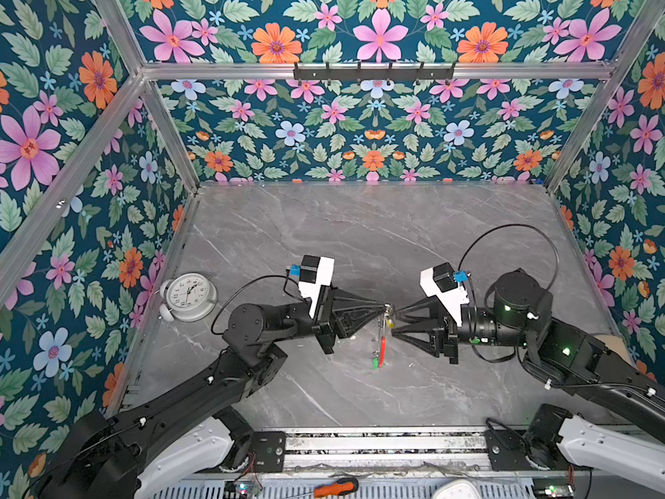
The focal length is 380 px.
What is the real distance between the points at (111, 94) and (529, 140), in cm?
113.1
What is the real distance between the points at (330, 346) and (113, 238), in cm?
64.5
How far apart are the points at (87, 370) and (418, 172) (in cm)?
101.4
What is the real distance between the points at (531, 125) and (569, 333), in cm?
75.5
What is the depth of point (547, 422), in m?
0.668
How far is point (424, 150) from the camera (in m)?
1.173
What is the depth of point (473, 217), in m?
1.150
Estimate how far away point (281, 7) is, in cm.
84.2
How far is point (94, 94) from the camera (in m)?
0.816
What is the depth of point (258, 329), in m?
0.523
